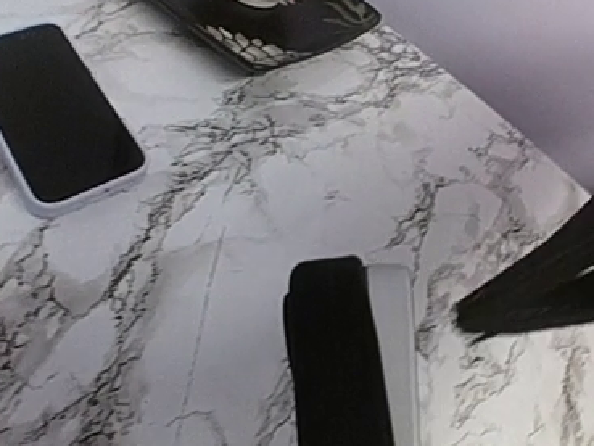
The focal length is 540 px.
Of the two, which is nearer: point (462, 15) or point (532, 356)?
point (532, 356)

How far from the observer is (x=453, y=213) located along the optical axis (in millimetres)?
395

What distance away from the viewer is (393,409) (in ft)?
0.212

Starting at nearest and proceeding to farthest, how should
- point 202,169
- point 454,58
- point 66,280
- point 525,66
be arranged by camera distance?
point 66,280
point 202,169
point 525,66
point 454,58

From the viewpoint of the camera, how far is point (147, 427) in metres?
0.229

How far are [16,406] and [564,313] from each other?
0.222 m

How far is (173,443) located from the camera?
228 millimetres

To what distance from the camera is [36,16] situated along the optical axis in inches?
13.97

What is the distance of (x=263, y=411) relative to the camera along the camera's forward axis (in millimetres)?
253

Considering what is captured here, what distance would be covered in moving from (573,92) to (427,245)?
0.312 metres

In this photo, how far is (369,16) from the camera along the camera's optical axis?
1.568ft

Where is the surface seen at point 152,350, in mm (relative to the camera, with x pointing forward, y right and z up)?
(252, -71, -60)

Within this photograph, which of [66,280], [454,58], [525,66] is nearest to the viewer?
[66,280]

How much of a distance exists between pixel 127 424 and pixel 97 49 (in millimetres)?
258

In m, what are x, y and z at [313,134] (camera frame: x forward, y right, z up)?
(0.387, 0.011, 0.063)

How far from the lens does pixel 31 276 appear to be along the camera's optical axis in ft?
0.816

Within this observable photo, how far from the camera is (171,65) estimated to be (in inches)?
14.74

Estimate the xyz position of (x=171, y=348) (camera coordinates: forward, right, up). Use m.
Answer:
(0.256, -0.062, -0.060)

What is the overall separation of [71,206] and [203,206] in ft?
0.253

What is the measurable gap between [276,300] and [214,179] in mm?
85

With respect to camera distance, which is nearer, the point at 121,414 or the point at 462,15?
the point at 121,414

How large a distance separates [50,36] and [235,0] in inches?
6.67

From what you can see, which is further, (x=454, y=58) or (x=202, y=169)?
(x=454, y=58)
